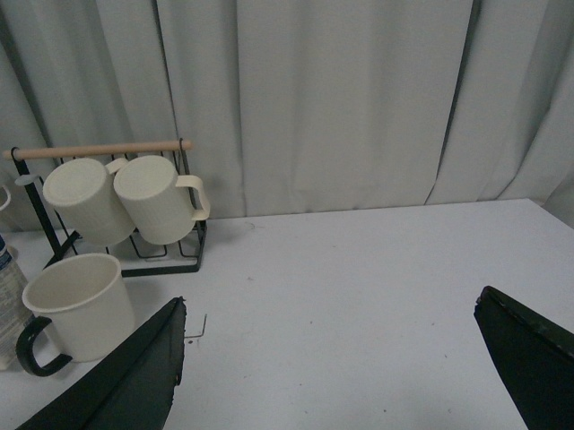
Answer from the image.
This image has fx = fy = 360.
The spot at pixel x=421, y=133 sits 0.579 m from the camera.
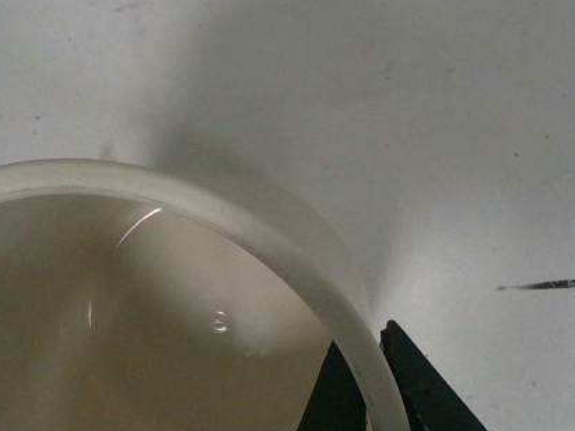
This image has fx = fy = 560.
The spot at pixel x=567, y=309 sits 0.173 m from the camera.
